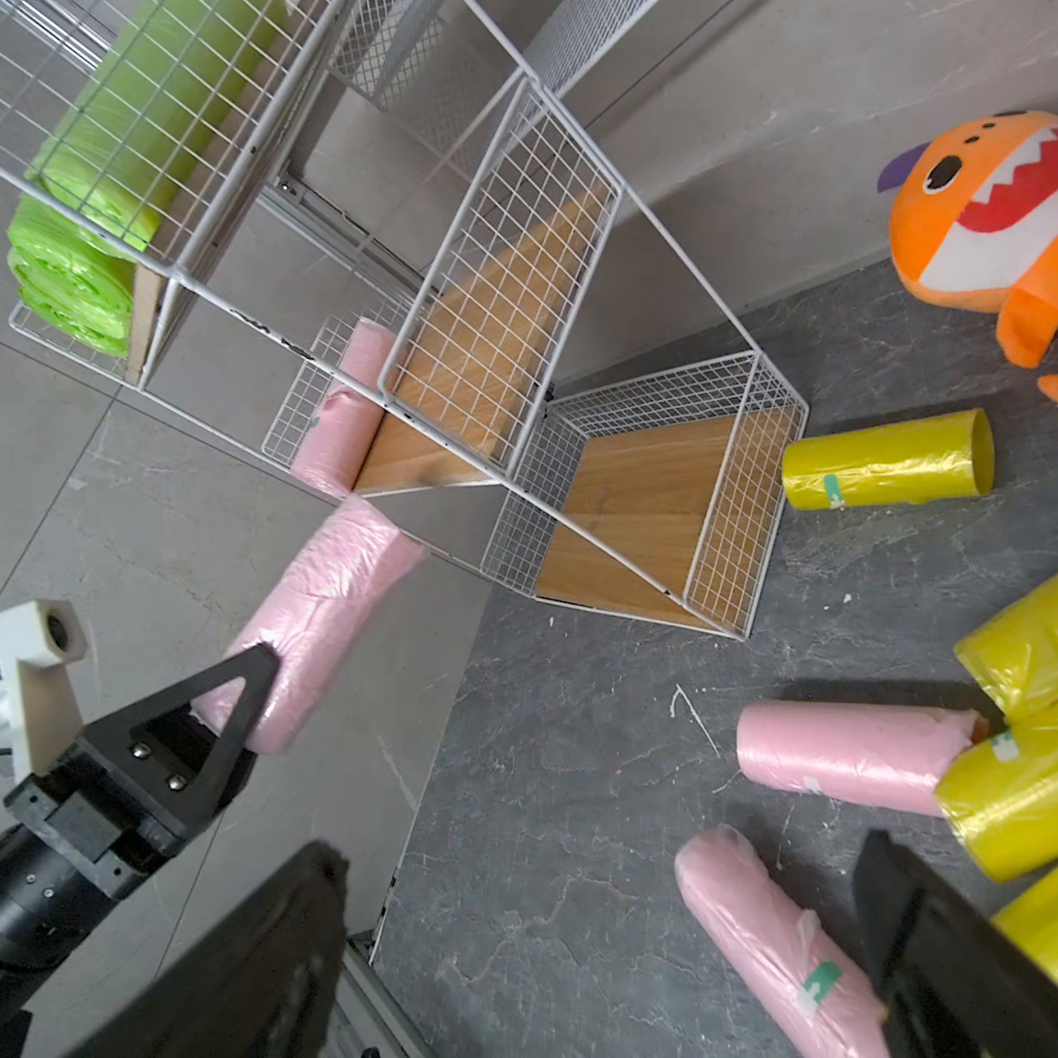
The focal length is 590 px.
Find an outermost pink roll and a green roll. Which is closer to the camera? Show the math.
Outermost pink roll: at (776, 945), depth ≈ 31.8 cm
Green roll: at (135, 134), depth ≈ 23.1 cm
Depths: 23.1 < 31.8
Closer to the camera: green roll
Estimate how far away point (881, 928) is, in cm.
8.9
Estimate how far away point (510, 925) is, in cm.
51.5
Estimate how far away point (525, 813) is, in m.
0.558
